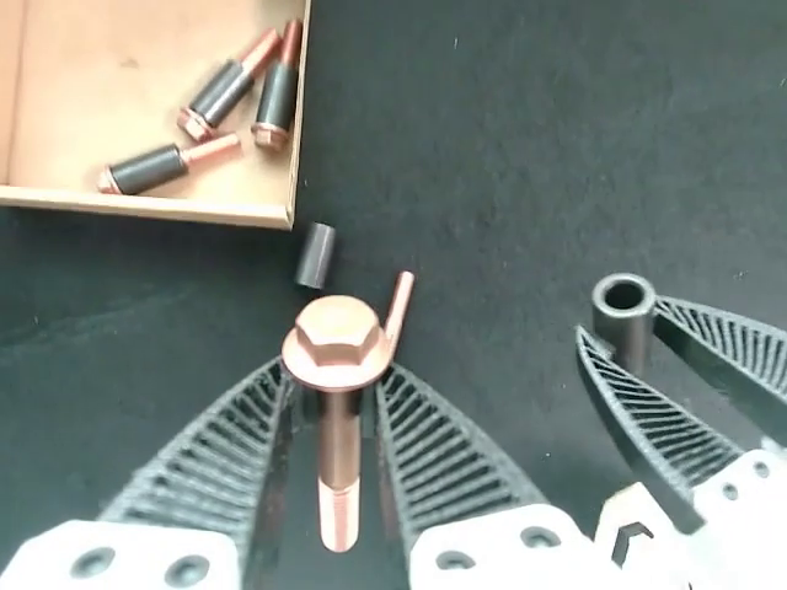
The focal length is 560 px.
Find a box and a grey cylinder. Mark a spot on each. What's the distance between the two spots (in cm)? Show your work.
Box: pixel (100, 74), depth ≈ 29.5 cm
Grey cylinder: pixel (317, 248), depth ≈ 30.5 cm
Difference in the image plane ≈ 14.5 cm
Depth difference = 30.5 - 29.5 = 1.0 cm
Straight-line distance = √(difference in the image plane² + depth difference²) = √(14.5² + 1.0²) = 14.5 cm
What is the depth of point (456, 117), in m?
0.325
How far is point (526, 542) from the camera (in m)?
0.075
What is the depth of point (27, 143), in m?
0.289
